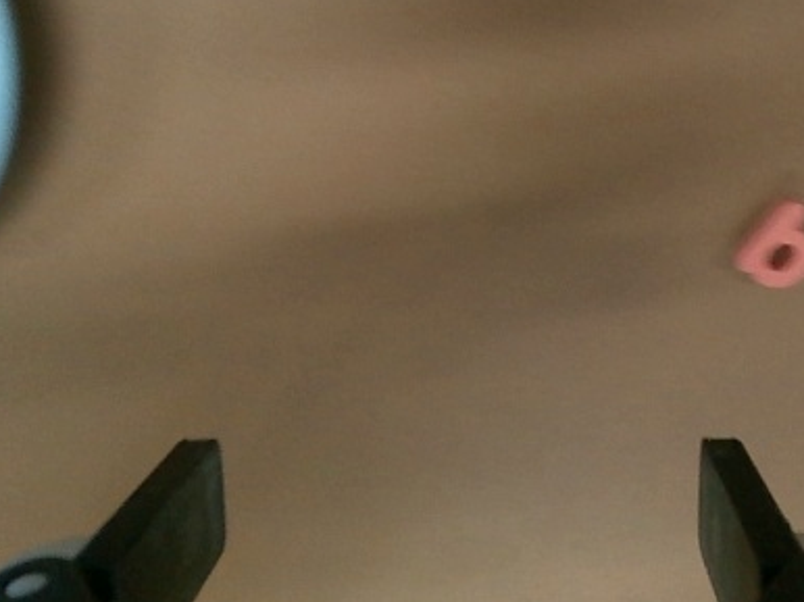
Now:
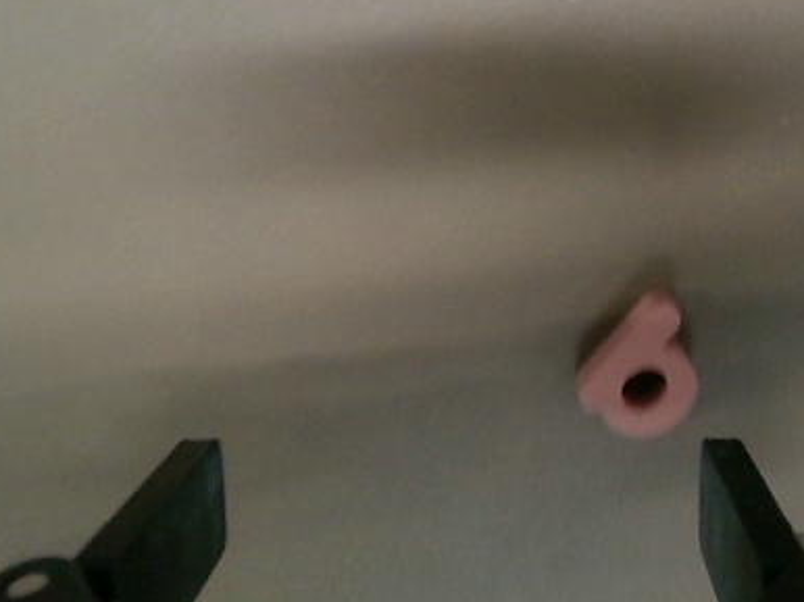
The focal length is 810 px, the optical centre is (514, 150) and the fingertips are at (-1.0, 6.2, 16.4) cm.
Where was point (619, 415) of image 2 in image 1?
[763, 273]
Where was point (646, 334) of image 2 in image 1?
[782, 223]
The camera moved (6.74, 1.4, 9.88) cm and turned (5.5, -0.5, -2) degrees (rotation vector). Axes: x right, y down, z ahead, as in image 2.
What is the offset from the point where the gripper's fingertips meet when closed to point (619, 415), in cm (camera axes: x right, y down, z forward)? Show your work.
Match in image 1: (763, 273)
Lens distortion: small
With the camera's turn undone = (763, 273) rotated by (-5.5, 0.5, 2) degrees = (770, 363)
Shift in x = 770 - 619 = 151 px
Pixels from centre = 770 - 514 = 256 px
Depth = (focal length × move right - pixels from centre × move ahead) / shift = (810 × 6.74 - 256 × 9.88) / 151 = (5459.4 - 2529.28) / 151 = 2930.12 / 151 = 19.4 cm
Right of the camera = (x - centre x) × depth / focal length = (619 - 514) × 19.4 / 810 = 2.5 cm
Down from the camera = (y - centre y) × depth / focal length = (415 - 150) × 19.4 / 810 = 6.3 cm
Offset = (right, down, depth) - fingertips = (2.5, 6.3, 19.4) - (-1.0, 6.2, 16.4) = (3.5, 0.1, 3.0) cm
Between the fingers? no
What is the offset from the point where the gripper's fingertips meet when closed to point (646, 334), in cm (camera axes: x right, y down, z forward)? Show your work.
Match in image 1: (782, 223)
Lens distortion: small
With the camera's turn undone = (782, 223) rotated by (-5.5, 0.5, 2) degrees = (790, 312)
Shift in x = 790 - 646 = 144 px
Pixels from centre = 790 - 514 = 276 px
Depth = (focal length × move right - pixels from centre × move ahead) / shift = (810 × 6.74 - 276 × 9.88) / 144 = (5459.4 - 2726.88) / 144 = 2732.52 / 144 = 19.0 cm
Right of the camera = (x - centre x) × depth / focal length = (646 - 514) × 19.0 / 810 = 3.1 cm
Down from the camera = (y - centre y) × depth / focal length = (334 - 150) × 19.0 / 810 = 4.3 cm
Offset = (right, down, depth) - fingertips = (3.1, 4.3, 19.0) - (-1.0, 6.2, 16.4) = (4.1, -1.9, 2.6) cm
Between the fingers? no
